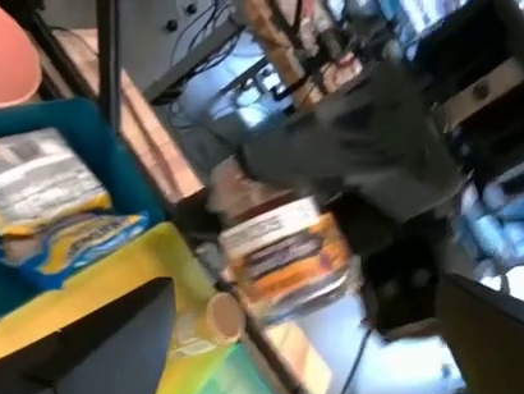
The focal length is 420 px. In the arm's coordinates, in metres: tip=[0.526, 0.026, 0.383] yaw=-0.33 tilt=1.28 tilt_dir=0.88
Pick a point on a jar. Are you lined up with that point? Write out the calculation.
Jar: pixel (281, 257)
Spot straight below the gripper: left of the image
Error right in the image ≈ 0.005 m
Error up in the image ≈ 0.025 m
Image right, in the arm's axes = (cos(yaw), sin(yaw)) = (cos(-0.33), sin(-0.33)) = (0.946, -0.324)
Image up, in the arm's axes = (-sin(yaw), cos(yaw)) = (0.324, 0.946)
Move = error right × image right + error up × image up = 0.005 × (0.946, -0.324) + 0.025 × (0.324, 0.946) = (0.013, 0.022) m
New position = tip + move = (0.526, 0.026) + (0.013, 0.022) = (0.539, 0.048) m
Length of the move = √(0.013² + 0.022²) = 0.026 m
Lined up (within 0.02 m)? 0.026 ≥ 0.02, so no
